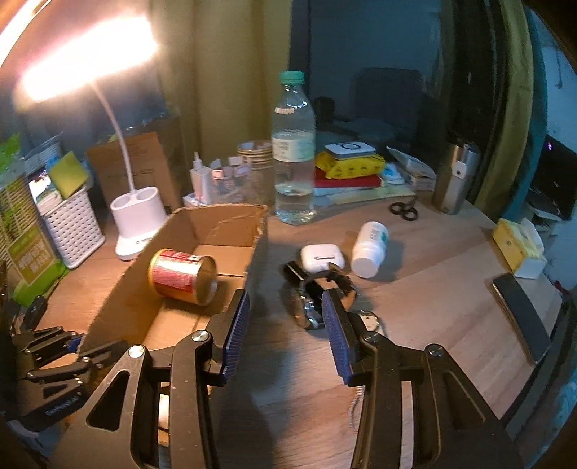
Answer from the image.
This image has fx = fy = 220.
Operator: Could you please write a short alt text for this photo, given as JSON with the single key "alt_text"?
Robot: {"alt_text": "Black gripper jaws over a cluttered wooden desk with a cardboard box, a lit lamp and various small items"}
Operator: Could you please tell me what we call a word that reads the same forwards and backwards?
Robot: A palindrome
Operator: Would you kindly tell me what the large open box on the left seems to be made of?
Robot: It seems to be made of brown cardboard.
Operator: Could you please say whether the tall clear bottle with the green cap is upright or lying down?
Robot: The tall clear bottle is standing upright.
Operator: Find the depth of the toppled white pill bottle @ [370, 249]. I need it in inches. Number only.
Robot: 10.0
